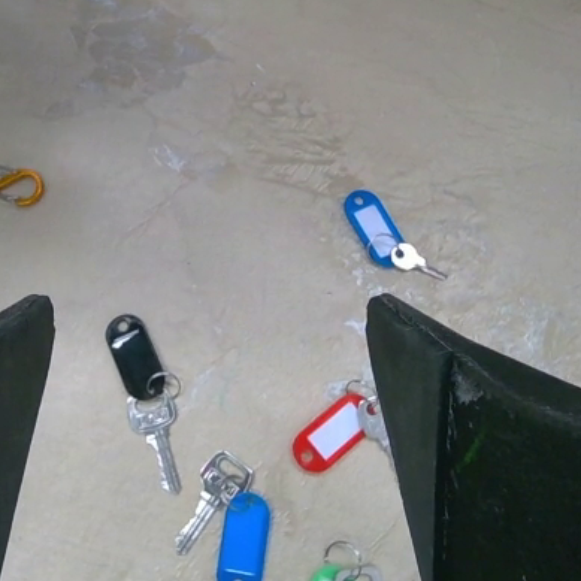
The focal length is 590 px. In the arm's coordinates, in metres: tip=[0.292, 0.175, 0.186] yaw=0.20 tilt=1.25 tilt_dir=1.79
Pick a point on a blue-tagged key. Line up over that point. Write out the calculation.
Blue-tagged key: at (244, 542)
Where the gripper would land: (232, 389)
Error right in the image ≈ 0.005 m
Error up in the image ≈ -0.075 m
Image right, in the arm's axes = (cos(yaw), sin(yaw)) = (cos(0.20), sin(0.20)) = (0.980, 0.199)
Image up, in the arm's axes = (-sin(yaw), cos(yaw)) = (-0.199, 0.980)
Move = error right × image right + error up × image up = 0.005 × (0.980, 0.199) + (-0.075) × (-0.199, 0.980) = (0.020, -0.073) m
Target = tip + move = (0.292, 0.175) + (0.020, -0.073) = (0.312, 0.102) m
Length of the move = √(0.020² + (-0.073)²) = 0.076 m
Lined up before the move (within 0.02 m)? 0.076 ≥ 0.02, so no
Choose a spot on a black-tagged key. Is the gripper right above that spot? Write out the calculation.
Black-tagged key: at (129, 341)
Where the gripper would land: (232, 389)
Error right in the image ≈ -0.055 m
Error up in the image ≈ 0.025 m
Image right, in the arm's axes = (cos(yaw), sin(yaw)) = (cos(0.20), sin(0.20)) = (0.980, 0.199)
Image up, in the arm's axes = (-sin(yaw), cos(yaw)) = (-0.199, 0.980)
Move = error right × image right + error up × image up = -0.055 × (0.980, 0.199) + 0.025 × (-0.199, 0.980) = (-0.059, 0.014) m
Target = tip + move = (0.292, 0.175) + (-0.059, 0.014) = (0.233, 0.189) m
Length of the move = √((-0.059)² + 0.014²) = 0.061 m
Lined up (within 0.02 m)? 0.061 ≥ 0.02, so no
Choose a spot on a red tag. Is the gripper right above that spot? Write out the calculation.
Red tag: at (333, 432)
Where the gripper would land: (232, 389)
Error right in the image ≈ 0.052 m
Error up in the image ≈ -0.023 m
Image right, in the arm's axes = (cos(yaw), sin(yaw)) = (cos(0.20), sin(0.20)) = (0.980, 0.199)
Image up, in the arm's axes = (-sin(yaw), cos(yaw)) = (-0.199, 0.980)
Move = error right × image right + error up × image up = 0.052 × (0.980, 0.199) + (-0.023) × (-0.199, 0.980) = (0.056, -0.012) m
Target = tip + move = (0.292, 0.175) + (0.056, -0.012) = (0.348, 0.163) m
Length of the move = √(0.056² + (-0.012)²) = 0.057 m
Lined up (within 0.02 m)? 0.057 ≥ 0.02, so no
